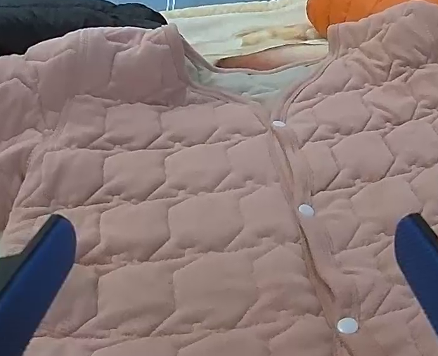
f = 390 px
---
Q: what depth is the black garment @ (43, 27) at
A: The distance between the lens and the black garment @ (43, 27) is 35.0 centimeters.
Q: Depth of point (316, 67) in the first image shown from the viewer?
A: The depth at point (316, 67) in the first image shown is 40.3 centimeters.
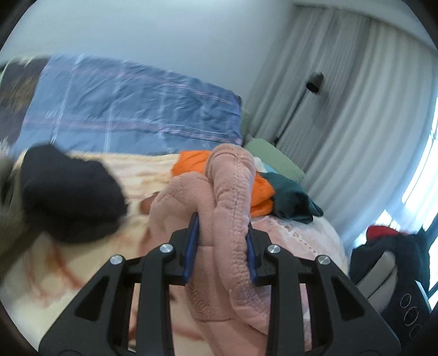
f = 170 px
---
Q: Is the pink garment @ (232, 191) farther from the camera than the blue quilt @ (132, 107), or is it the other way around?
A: Between the pink garment @ (232, 191) and the blue quilt @ (132, 107), the more distant from the lens is the blue quilt.
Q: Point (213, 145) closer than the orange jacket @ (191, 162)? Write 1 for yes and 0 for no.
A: 0
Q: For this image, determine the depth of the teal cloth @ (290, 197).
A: The camera is separated from the teal cloth @ (290, 197) by 53.8 centimeters.
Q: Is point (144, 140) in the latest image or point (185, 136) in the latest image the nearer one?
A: Looking at point (144, 140) in the latest image and point (185, 136) in the latest image, the camera sits closer to point (144, 140) in the latest image.
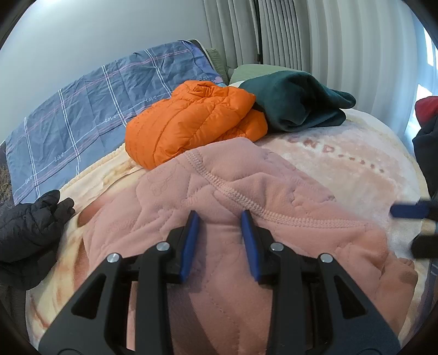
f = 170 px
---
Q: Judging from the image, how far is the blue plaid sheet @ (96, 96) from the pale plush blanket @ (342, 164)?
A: The real-world distance between the blue plaid sheet @ (96, 96) and the pale plush blanket @ (342, 164) is approximately 106.9 centimeters.
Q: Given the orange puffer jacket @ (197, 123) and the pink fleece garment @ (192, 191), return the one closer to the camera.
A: Comparing how far the orange puffer jacket @ (197, 123) and the pink fleece garment @ (192, 191) are from the camera, the nearer is the pink fleece garment.
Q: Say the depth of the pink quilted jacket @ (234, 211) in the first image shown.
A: The depth at the pink quilted jacket @ (234, 211) in the first image shown is 28.8 centimeters.
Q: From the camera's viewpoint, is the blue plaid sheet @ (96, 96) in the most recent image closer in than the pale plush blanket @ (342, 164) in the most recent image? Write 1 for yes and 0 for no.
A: 0
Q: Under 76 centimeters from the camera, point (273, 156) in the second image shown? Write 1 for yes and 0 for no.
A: 0
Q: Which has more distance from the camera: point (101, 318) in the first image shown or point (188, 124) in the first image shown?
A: Depth comparison of point (188, 124) in the first image shown and point (101, 318) in the first image shown: the farther is point (188, 124) in the first image shown.
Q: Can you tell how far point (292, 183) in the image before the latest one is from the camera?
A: Point (292, 183) in the image before the latest one is at a depth of 57.2 centimeters.
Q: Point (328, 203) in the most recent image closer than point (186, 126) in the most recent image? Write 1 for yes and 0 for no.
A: 1
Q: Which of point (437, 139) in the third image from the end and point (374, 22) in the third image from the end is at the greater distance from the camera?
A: Seen from the camera, of point (437, 139) in the third image from the end and point (374, 22) in the third image from the end the further one is point (374, 22) in the third image from the end.
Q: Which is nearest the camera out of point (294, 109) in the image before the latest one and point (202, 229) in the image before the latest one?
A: In the depth comparison of point (294, 109) in the image before the latest one and point (202, 229) in the image before the latest one, the closer one is point (202, 229) in the image before the latest one.
